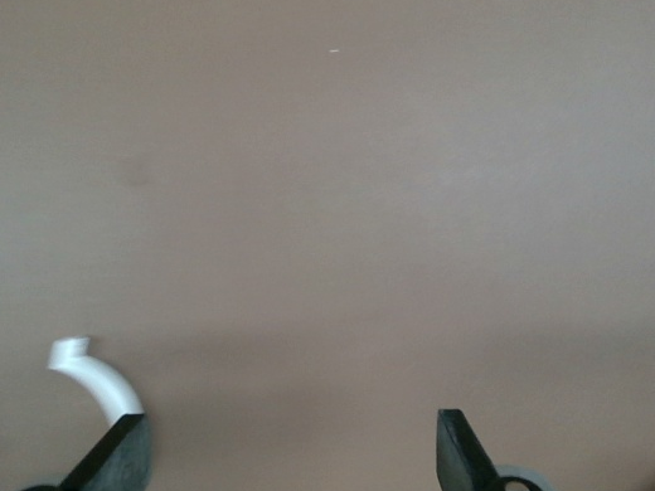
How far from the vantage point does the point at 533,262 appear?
1.500ft

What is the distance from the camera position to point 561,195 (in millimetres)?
457

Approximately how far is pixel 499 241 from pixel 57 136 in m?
0.426

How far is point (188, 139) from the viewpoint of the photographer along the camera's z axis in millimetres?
454

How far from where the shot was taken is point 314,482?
0.457 m

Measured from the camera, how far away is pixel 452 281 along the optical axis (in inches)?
17.99

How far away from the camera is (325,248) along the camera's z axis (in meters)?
0.456

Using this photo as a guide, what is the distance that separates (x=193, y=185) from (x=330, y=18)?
0.203 m

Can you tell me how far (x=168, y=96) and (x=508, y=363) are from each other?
405 mm

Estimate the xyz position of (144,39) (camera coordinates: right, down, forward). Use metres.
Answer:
(-0.172, -0.194, 0.453)

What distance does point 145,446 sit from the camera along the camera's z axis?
0.159m

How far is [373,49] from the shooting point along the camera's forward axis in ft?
1.492

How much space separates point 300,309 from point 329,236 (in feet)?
0.240

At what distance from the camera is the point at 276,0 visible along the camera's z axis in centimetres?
45.4

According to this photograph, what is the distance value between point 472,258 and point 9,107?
45.8cm

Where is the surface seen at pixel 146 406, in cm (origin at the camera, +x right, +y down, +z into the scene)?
(-16.9, 15.0, 45.6)

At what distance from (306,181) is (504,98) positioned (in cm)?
20.2

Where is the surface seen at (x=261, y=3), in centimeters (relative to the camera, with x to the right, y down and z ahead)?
(-6.2, -22.8, 45.4)
